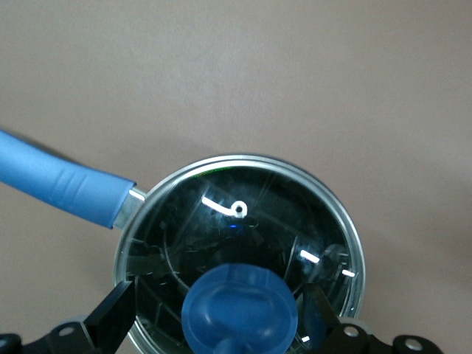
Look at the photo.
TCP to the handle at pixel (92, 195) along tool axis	3.1 cm
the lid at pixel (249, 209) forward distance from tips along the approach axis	2.8 cm
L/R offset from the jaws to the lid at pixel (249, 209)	1.8 cm right
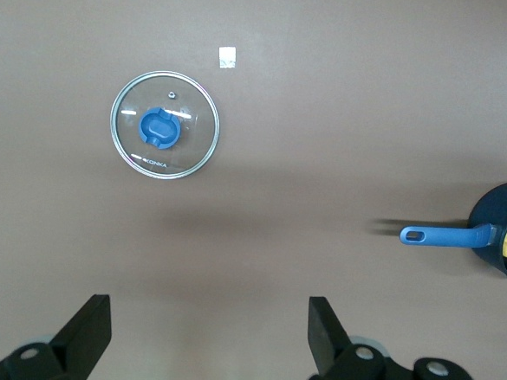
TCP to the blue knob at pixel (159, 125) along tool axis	35.5 cm
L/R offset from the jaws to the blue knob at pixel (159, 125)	10.1 cm left
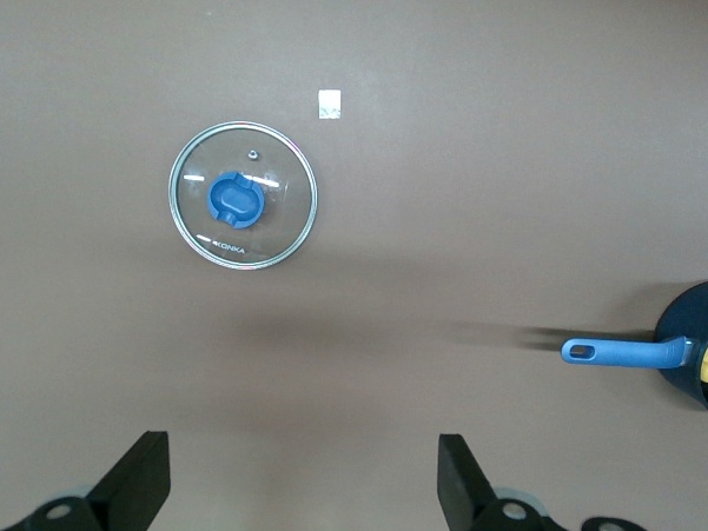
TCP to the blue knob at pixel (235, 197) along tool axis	35.4 cm
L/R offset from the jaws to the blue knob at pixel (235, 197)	10.1 cm left
